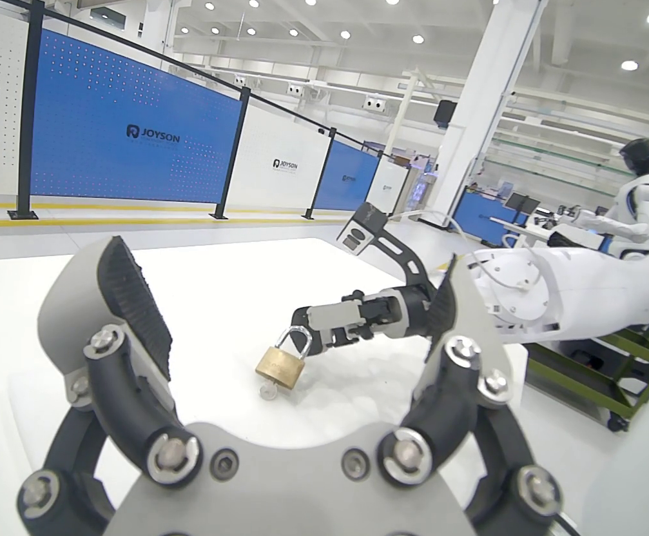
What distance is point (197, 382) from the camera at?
Roughly 0.315 metres.
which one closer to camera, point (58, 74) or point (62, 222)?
Point (58, 74).
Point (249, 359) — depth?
Roughly 0.374 metres.
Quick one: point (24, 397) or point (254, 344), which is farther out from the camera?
Point (254, 344).
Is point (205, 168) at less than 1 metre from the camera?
Nope.
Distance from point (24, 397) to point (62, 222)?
Roughly 1.999 metres.
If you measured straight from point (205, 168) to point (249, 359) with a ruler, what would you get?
Roughly 2.485 metres.
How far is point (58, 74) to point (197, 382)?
Roughly 2.095 metres.
